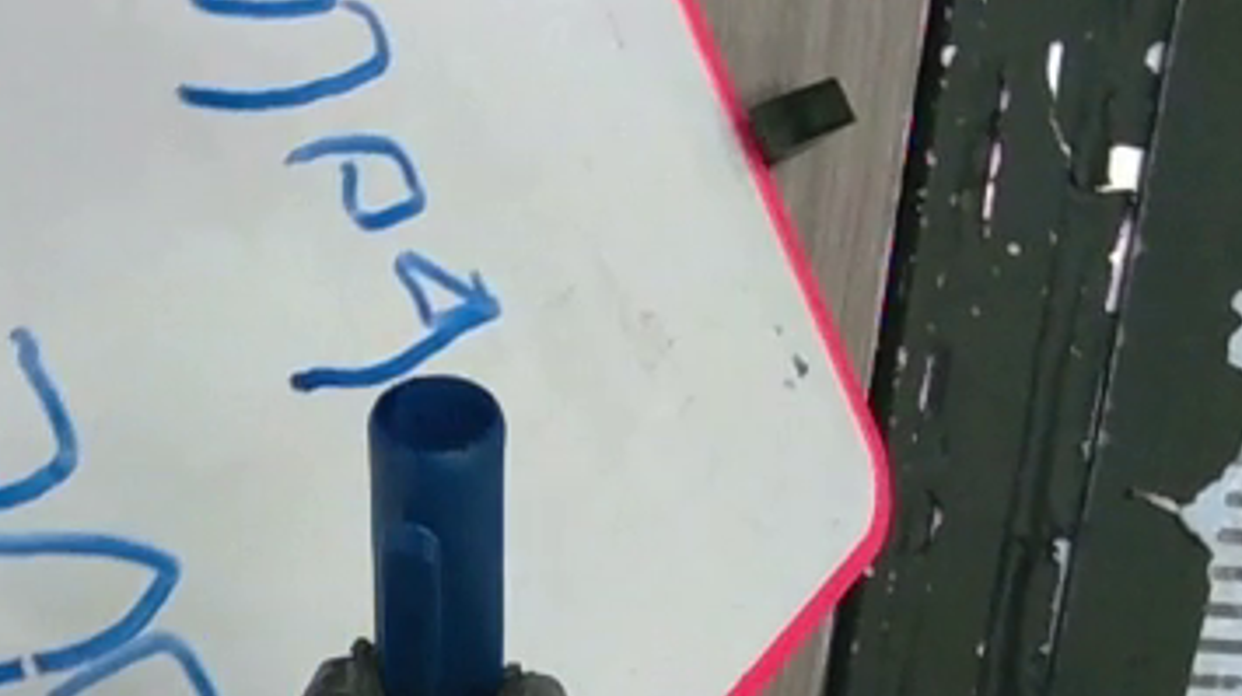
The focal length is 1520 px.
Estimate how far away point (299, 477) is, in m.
0.27
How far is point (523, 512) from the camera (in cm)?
30.8
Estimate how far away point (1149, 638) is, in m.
0.44
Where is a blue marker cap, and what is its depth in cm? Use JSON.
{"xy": [439, 519], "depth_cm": 12.2}
